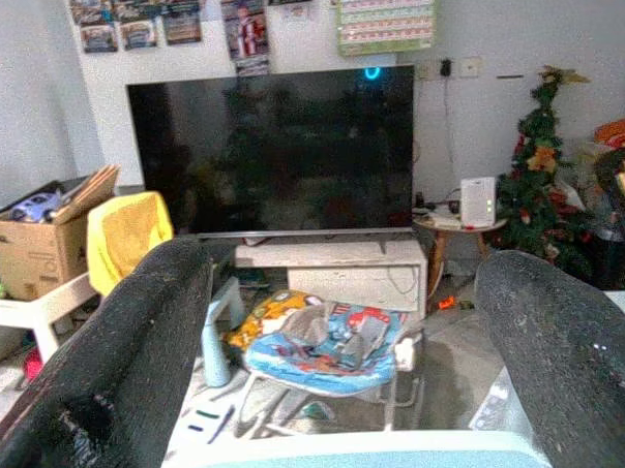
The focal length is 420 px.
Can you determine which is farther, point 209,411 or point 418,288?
point 418,288

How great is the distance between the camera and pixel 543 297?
0.079 m

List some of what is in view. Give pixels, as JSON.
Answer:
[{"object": "TV", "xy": [271, 151]}]

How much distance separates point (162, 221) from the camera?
146.1 centimetres

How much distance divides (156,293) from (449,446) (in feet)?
1.361

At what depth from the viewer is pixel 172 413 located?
7.6cm

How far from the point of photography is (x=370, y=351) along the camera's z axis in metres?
1.248

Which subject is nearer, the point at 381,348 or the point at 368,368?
the point at 368,368

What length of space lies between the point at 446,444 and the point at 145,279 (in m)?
0.412

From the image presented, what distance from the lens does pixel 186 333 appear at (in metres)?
0.080

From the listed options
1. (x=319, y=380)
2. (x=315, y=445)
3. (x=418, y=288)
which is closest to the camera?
(x=315, y=445)

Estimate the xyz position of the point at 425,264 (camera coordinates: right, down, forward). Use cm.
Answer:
(41.9, 11.5, 156.3)

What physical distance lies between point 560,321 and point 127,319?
2.84 inches

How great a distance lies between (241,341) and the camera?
139.2cm

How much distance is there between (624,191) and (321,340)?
1012mm

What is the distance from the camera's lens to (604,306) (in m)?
0.072

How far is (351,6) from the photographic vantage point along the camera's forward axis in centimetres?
155.9

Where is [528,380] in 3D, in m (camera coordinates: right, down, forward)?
(0.042, 0.028, 0.081)
